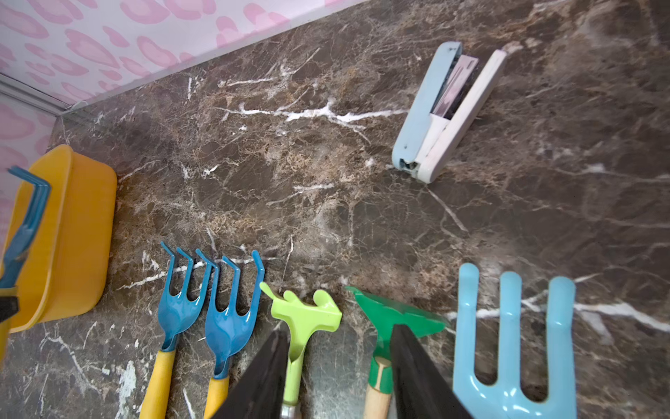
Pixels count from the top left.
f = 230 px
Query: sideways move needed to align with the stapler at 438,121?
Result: I'd say 76 mm to the right.
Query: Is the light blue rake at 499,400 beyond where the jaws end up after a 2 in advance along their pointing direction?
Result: no
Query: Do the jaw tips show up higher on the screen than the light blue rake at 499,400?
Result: Yes.
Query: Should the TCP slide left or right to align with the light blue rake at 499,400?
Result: Right, I think.
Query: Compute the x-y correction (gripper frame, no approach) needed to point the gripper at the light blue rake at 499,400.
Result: You'd move 104 mm to the right and 85 mm down.
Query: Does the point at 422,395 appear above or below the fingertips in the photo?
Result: The point at 422,395 appears below the fingertips in the photo.
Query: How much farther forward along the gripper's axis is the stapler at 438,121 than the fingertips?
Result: I'd say 131 mm.
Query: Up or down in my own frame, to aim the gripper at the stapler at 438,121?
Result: For pointing at the stapler at 438,121, the required vertical shift in the gripper's frame is up.
